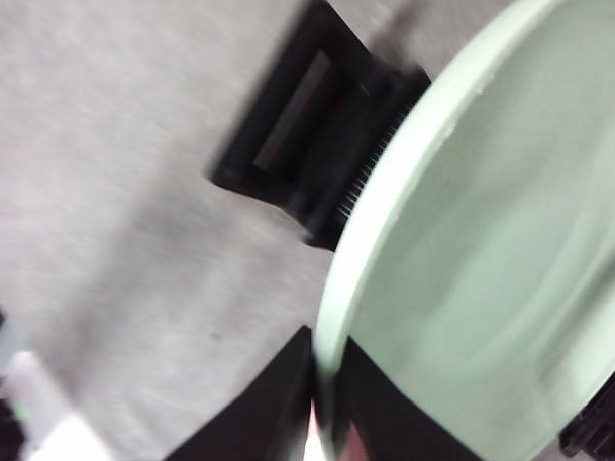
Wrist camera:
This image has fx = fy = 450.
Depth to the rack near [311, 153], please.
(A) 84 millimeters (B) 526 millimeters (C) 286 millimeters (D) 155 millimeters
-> (C) 286 millimeters
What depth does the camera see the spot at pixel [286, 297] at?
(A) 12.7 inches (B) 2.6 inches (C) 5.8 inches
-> (A) 12.7 inches
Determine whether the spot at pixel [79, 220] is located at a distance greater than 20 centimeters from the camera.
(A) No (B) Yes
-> (B) Yes
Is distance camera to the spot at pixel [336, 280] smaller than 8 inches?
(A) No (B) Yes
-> (B) Yes
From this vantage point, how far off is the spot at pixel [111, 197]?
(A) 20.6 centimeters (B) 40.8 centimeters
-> (B) 40.8 centimeters
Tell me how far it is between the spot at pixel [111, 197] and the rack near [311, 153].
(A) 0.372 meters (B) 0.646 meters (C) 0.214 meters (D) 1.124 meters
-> (C) 0.214 meters
